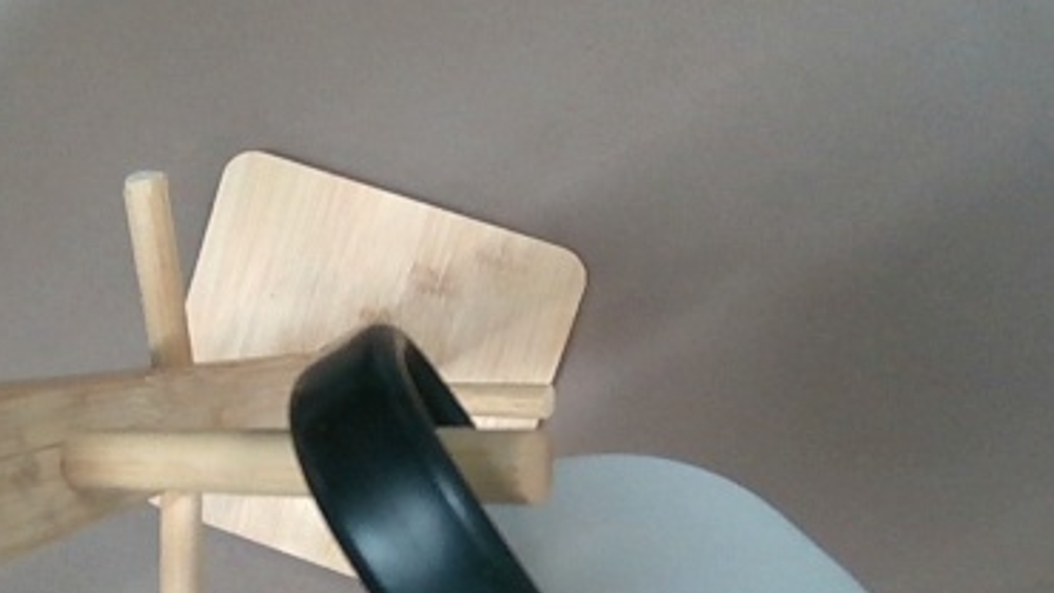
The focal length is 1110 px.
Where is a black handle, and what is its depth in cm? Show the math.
Position in the image: (411, 494)
Edges: (337, 544), (461, 468)
Size in the image = √((461 − 337)² + (544 − 468)²) = 145 px
Physical size ≈ 1.6 cm
Depth = focal length × physical size / size in the image = 1110 × 1.6 / 145 = 12.2 cm
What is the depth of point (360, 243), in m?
0.466
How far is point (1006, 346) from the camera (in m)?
0.442
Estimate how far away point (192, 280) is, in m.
0.489
